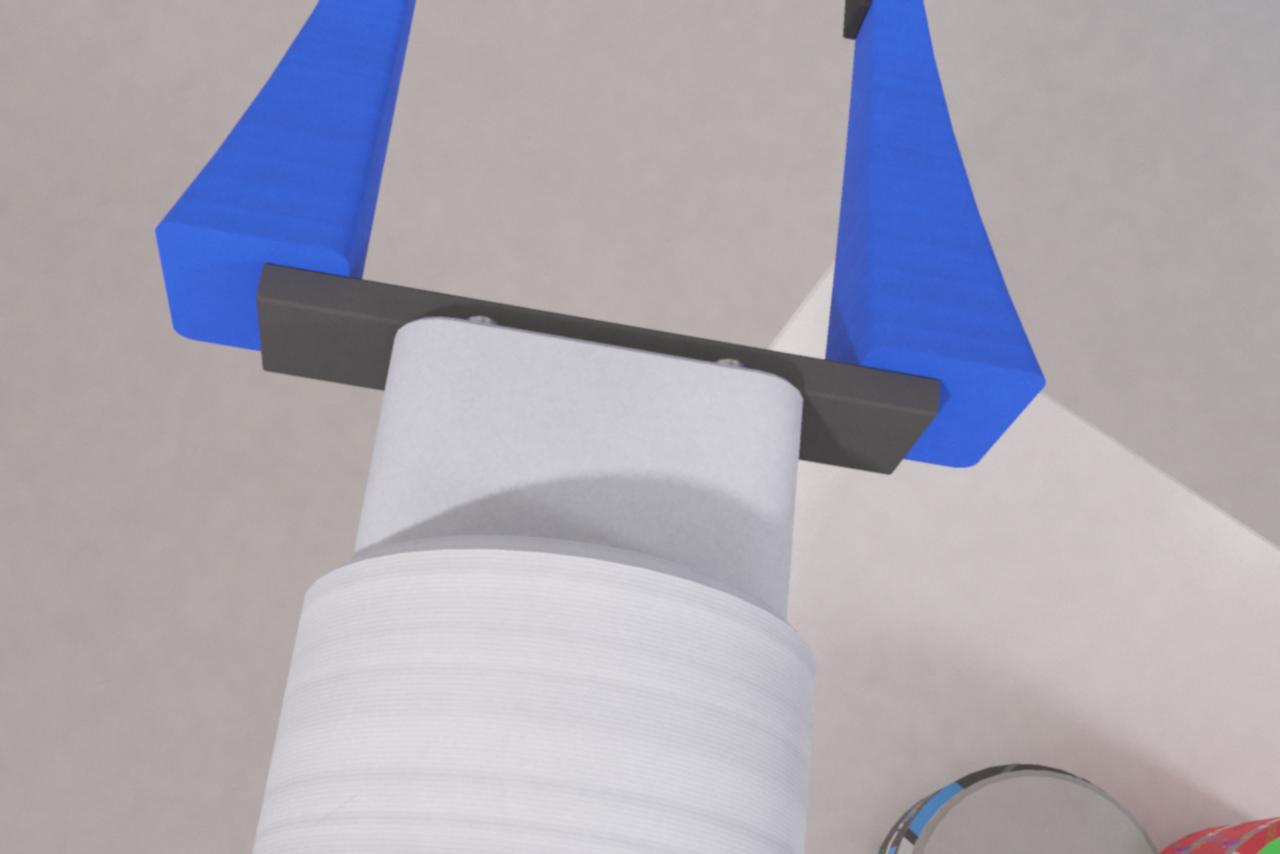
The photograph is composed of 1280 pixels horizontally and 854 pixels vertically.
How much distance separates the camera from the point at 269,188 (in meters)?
0.23

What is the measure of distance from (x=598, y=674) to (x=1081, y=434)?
473 mm

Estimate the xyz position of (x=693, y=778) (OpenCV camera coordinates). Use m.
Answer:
(0.006, 0.039, 0.188)

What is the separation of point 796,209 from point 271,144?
1376 millimetres

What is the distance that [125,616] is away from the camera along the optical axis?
4.946 feet

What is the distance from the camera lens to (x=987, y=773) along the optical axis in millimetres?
518

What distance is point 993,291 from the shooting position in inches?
9.50

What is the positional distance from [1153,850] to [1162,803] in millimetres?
105

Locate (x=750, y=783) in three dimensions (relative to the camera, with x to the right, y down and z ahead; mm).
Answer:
(13, 41, 194)

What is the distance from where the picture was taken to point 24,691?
149.3 centimetres

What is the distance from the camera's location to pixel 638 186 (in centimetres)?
159.9

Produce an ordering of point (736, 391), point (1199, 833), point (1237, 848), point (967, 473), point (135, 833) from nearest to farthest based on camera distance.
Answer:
1. point (736, 391)
2. point (1237, 848)
3. point (1199, 833)
4. point (967, 473)
5. point (135, 833)

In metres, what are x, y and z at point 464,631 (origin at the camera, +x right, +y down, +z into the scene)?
(-0.020, 0.023, 0.190)

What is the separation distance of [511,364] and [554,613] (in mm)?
43

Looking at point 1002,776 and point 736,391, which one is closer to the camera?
point 736,391

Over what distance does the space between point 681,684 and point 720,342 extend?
5.9 centimetres

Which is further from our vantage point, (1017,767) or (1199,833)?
(1199,833)

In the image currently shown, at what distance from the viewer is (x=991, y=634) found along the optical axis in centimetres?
61.1

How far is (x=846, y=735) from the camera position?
603mm

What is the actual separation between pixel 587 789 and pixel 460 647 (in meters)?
0.02

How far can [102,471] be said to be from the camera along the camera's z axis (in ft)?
5.07

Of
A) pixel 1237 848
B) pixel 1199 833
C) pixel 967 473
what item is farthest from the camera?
pixel 967 473
